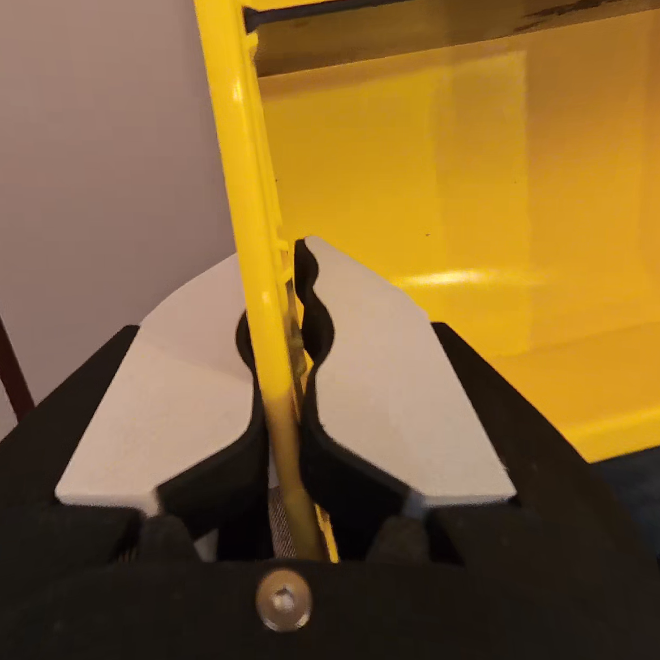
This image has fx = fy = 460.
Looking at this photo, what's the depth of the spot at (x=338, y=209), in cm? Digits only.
16.8
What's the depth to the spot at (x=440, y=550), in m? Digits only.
0.065
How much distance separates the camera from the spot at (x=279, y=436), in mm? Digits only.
93
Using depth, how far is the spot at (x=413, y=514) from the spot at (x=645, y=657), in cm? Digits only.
2.6
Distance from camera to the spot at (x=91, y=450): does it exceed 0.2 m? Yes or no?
No.
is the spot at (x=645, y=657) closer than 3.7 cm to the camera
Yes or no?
No.
